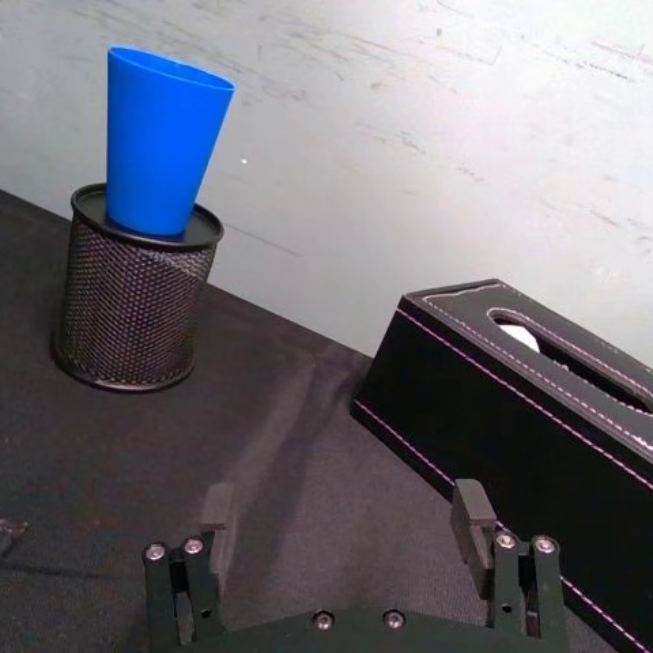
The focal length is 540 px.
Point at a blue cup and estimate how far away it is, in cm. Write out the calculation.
Position in the image: (168, 105)
Edges: (108, 129), (207, 163)
Size in pixels = √((207 - 108)² + (163 - 129)²) = 105 px
Actual size ≈ 5.0 cm
Distance = focal length · actual size / size in pixels = 540 · 5.0 / 105 = 25.7 cm
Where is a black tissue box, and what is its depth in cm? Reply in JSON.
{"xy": [595, 455], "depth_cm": 25.4}
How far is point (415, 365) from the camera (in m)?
0.320
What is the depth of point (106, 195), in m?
0.288
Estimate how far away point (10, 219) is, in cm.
44.7
